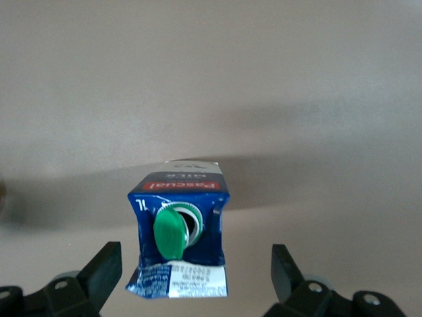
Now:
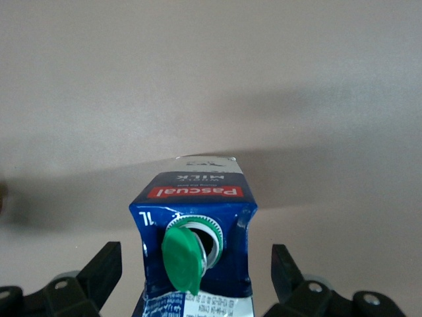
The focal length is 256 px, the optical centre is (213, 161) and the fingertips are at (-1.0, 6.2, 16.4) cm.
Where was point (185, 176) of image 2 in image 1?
[173, 174]
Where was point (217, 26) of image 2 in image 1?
[205, 46]
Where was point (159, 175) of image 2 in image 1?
[151, 174]
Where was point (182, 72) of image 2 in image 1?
[171, 86]
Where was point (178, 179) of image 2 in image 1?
[167, 177]
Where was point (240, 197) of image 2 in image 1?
[217, 189]
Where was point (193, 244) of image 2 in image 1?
[178, 220]
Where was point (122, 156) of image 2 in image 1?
[115, 159]
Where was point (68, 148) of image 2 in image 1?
[65, 151]
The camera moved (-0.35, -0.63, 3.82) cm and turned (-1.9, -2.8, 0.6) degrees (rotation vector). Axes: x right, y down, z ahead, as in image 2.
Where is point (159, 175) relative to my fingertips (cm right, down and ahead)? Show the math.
In image 1: (151, 174)
Lens distortion: small
Corrected for the turn = (151, 174) rotated by (1.9, 2.8, -0.6) degrees = (164, 166)
Shift in y = 166 - 175 = -9 px, too small to triangulate
Depth by eye ≈ 19.8 cm
Right of the camera = (x - centre x) · depth / focal length = (159 - 213) · 19.8 / 256 = -4.2 cm
Down from the camera = (y - centre y) · depth / focal length = (175 - 161) · 19.8 / 256 = 1.1 cm
Offset = (right, down, depth) - fingertips = (-4.2, 1.1, 19.8) - (-1.0, 6.2, 16.4) = (-3.2, -5.1, 3.4) cm
Is that point where the fingertips would close? no
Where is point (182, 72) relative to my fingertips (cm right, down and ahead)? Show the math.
In image 1: (171, 86)
Lens distortion: small
Corrected for the turn = (171, 86) rotated by (1.9, 2.8, -0.6) degrees = (183, 78)
Shift in y = 78 - 72 = 6 px, too small to triangulate
Depth by eye ≈ 30.8 cm
Right of the camera = (x - centre x) · depth / focal length = (182 - 213) · 30.8 / 256 = -3.7 cm
Down from the camera = (y - centre y) · depth / focal length = (72 - 161) · 30.8 / 256 = -10.7 cm
Offset = (right, down, depth) - fingertips = (-3.7, -10.7, 30.8) - (-1.0, 6.2, 16.4) = (-2.7, -16.9, 14.4) cm
Is that point where the fingertips would close? no
